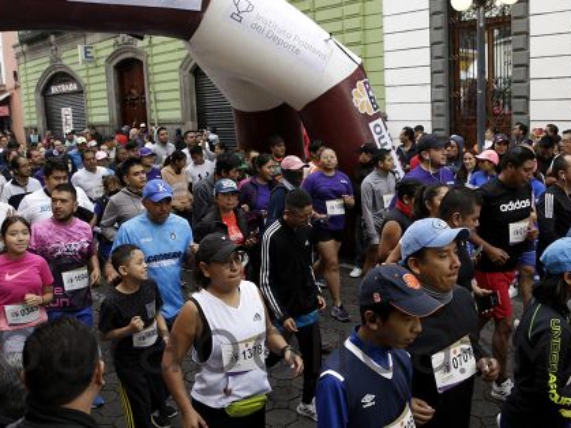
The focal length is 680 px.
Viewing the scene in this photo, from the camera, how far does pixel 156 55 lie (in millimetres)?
22134

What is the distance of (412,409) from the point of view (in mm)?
2591

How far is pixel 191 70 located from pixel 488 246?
56.3 ft

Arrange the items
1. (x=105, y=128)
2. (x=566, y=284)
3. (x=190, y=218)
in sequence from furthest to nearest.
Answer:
(x=105, y=128), (x=190, y=218), (x=566, y=284)

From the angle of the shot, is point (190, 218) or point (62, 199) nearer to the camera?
point (62, 199)

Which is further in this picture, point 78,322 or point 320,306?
point 320,306

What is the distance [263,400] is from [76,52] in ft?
85.1

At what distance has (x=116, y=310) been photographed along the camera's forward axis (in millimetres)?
4040

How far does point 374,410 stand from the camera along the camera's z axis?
232 cm

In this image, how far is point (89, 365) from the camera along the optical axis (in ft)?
6.40

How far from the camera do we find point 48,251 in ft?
15.9

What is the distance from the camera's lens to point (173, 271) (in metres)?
4.71

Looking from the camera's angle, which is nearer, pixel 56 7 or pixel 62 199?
pixel 62 199

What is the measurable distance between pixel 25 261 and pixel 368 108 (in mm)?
5111

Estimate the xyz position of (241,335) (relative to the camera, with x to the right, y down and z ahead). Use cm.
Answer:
(-20, 57, 320)

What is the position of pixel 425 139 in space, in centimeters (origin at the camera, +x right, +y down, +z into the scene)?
(140, -74, 677)

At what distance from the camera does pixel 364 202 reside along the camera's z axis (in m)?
6.95

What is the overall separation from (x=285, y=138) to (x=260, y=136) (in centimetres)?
35

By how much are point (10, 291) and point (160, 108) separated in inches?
742

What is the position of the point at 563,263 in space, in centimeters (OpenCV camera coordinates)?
(121, 22, 295)

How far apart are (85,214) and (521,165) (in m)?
3.70

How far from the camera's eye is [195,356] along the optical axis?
324 centimetres

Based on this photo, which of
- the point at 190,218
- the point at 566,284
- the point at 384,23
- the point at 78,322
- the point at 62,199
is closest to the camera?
the point at 78,322
